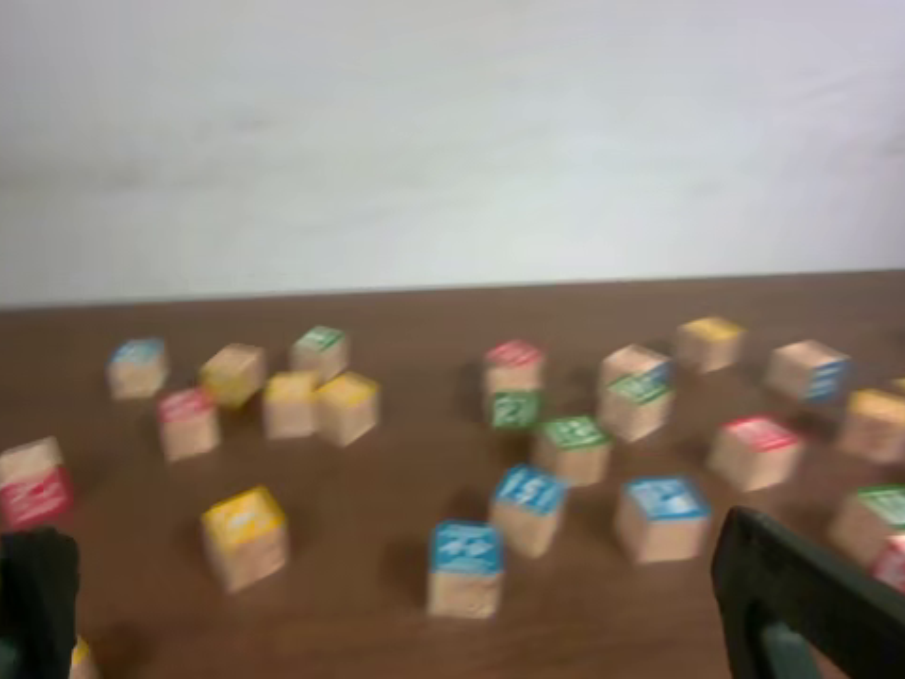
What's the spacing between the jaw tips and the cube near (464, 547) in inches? around 8.3 in
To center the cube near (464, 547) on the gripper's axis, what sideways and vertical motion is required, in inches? 1.7 in to the right, 5.7 in down
